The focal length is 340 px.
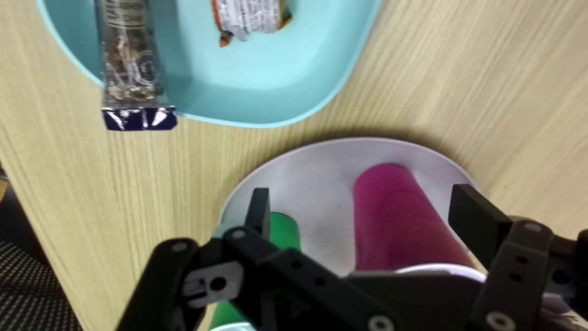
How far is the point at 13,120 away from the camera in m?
0.28

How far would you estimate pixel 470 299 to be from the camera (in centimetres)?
8.8

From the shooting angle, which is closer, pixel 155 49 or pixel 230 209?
pixel 155 49

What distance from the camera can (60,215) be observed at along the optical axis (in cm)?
35.3

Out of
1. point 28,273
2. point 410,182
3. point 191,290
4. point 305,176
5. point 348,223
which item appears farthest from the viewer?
point 28,273

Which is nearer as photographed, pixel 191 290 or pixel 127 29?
pixel 191 290

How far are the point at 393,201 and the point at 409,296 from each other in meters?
0.17

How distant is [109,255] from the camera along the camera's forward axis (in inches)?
15.65

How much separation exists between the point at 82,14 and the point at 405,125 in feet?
0.78

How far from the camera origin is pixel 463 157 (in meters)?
0.29

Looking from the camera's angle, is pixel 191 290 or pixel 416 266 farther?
pixel 416 266

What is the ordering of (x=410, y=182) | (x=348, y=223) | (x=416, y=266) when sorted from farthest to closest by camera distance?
(x=348, y=223) > (x=410, y=182) > (x=416, y=266)

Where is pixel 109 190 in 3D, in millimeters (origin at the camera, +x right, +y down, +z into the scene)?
(-183, 24, 330)

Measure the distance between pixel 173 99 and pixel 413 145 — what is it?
0.19 meters

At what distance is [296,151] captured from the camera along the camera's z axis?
0.28m

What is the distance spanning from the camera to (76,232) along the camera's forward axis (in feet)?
1.22

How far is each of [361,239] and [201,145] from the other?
0.509 ft

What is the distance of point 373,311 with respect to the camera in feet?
0.24

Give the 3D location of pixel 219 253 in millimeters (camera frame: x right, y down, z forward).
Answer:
(-26, 30, 114)

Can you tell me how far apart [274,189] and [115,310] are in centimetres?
34.0

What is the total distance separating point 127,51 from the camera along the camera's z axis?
0.21m

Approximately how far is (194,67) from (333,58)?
0.10 m

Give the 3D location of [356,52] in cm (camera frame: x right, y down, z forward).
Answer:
(3.7, -7.0, 20.8)
